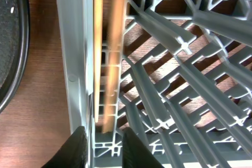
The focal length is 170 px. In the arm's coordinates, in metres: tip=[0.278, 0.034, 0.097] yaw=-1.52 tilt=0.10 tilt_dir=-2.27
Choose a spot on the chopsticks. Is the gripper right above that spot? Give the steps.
Chopsticks: pixel (110, 58)
Going straight down, the gripper lands at: (95, 68)
Error right in the picture ≈ 0.015 m
Error up in the picture ≈ 0.006 m
Picture right, in the arm's axes = (cos(yaw), sin(yaw)) = (cos(-1.52), sin(-1.52)) = (0.051, -0.999)
Picture up, in the arm's axes = (-sin(yaw), cos(yaw)) = (0.999, 0.051)
Move = error right * picture right + error up * picture up = 0.015 * (0.051, -0.999) + 0.006 * (0.999, 0.051) = (0.007, -0.015) m
Goal = tip + move = (0.278, 0.034) + (0.007, -0.015) = (0.285, 0.019) m
Distance to move = sqrt(0.007^2 + (-0.015)^2) = 0.017 m
Lined up (within 0.02 m)? 0.017 < 0.02, so yes
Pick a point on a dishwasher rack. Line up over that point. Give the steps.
Dishwasher rack: pixel (74, 58)
Going straight down, the gripper lands at: (95, 68)
Error right in the picture ≈ -0.012 m
Error up in the picture ≈ 0.043 m
Picture right, in the arm's axes = (cos(yaw), sin(yaw)) = (cos(-1.52), sin(-1.52)) = (0.051, -0.999)
Picture up, in the arm's axes = (-sin(yaw), cos(yaw)) = (0.999, 0.051)
Move = error right * picture right + error up * picture up = -0.012 * (0.051, -0.999) + 0.043 * (0.999, 0.051) = (0.042, 0.014) m
Goal = tip + move = (0.278, 0.034) + (0.042, 0.014) = (0.320, 0.048) m
Distance to move = sqrt(0.042^2 + 0.014^2) = 0.044 m
Lined up to begin with (within 0.02 m)? 0.044 >= 0.02, so no
